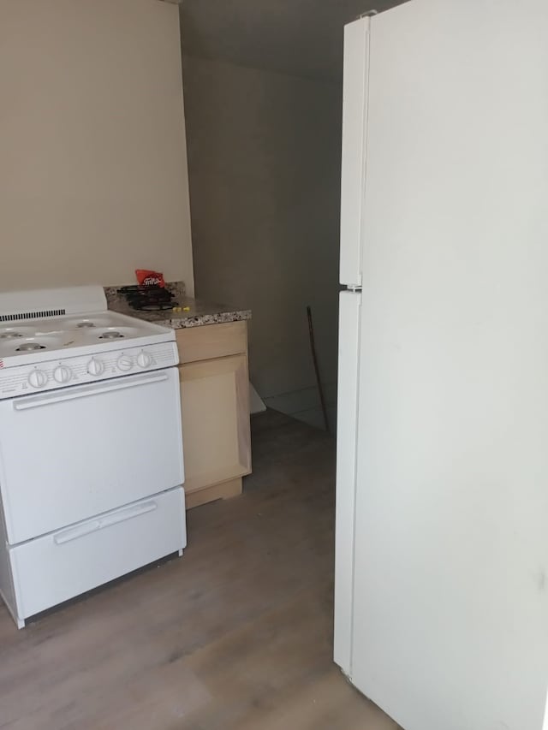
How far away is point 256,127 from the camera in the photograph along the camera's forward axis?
363cm

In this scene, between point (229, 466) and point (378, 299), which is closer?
point (378, 299)

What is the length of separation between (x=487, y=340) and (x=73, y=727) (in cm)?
140

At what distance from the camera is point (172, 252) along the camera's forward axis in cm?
278

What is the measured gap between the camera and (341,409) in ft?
4.60

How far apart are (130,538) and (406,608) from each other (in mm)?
1058

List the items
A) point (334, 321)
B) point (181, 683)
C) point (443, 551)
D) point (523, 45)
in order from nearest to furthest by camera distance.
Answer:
1. point (523, 45)
2. point (443, 551)
3. point (181, 683)
4. point (334, 321)

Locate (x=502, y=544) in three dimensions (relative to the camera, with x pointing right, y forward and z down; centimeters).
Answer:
(44, 107, 35)

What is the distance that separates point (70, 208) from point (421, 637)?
2147 mm

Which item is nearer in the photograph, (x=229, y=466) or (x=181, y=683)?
(x=181, y=683)

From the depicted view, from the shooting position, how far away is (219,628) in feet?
5.80

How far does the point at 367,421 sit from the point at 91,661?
1.12 meters

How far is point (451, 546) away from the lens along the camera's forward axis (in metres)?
1.18

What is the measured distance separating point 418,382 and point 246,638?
1053mm

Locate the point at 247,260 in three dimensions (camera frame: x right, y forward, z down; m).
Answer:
(-0.18, 3.75, -0.71)

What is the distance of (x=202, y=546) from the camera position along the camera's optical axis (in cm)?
222

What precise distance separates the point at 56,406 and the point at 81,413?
0.29 feet

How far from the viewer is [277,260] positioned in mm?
3922

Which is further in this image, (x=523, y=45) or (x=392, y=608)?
(x=392, y=608)

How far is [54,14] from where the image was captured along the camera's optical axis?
2248mm

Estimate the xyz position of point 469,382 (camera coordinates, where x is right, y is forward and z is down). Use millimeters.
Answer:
(388, 1093, 34)

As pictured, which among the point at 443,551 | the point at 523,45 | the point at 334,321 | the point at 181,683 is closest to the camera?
the point at 523,45

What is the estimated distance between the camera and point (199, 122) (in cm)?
335
